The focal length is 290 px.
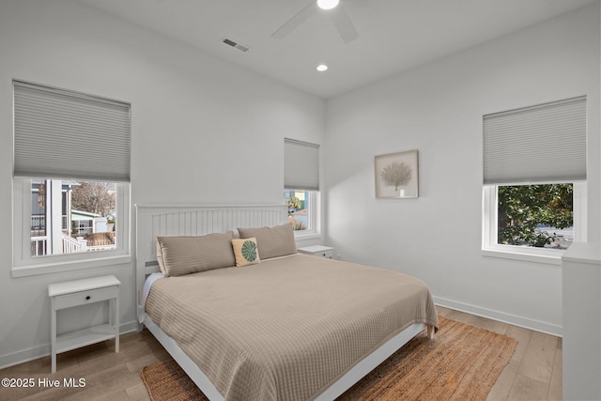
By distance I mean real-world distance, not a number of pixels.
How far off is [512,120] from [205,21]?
3183mm

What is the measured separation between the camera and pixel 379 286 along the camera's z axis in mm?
2295

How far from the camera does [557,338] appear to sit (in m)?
2.63

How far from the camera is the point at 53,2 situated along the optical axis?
240 cm

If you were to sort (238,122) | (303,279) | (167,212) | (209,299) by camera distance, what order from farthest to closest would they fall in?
1. (238,122)
2. (167,212)
3. (303,279)
4. (209,299)

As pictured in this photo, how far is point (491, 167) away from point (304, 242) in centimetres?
261

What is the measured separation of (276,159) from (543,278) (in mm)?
3234

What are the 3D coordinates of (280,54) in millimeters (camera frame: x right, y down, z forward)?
(-234, -1690, 3381)

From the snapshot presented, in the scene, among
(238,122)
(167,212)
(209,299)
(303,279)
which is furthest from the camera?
(238,122)

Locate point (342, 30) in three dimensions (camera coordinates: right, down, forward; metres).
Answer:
(0.32, -1.30, 2.23)

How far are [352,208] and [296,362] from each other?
124 inches

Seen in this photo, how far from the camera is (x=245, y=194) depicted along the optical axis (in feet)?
12.2

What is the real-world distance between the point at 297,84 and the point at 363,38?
54.2 inches

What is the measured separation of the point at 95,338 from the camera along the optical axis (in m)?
2.31

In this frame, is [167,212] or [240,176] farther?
[240,176]

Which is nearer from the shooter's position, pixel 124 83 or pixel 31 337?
pixel 31 337

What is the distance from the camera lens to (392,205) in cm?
391

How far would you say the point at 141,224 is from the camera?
2.81m

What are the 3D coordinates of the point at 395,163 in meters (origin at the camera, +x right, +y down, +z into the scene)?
(1.26, -0.49, 3.86)

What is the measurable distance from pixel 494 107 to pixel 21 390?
459 centimetres

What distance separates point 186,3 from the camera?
2.51 m

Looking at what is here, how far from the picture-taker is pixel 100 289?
231 cm
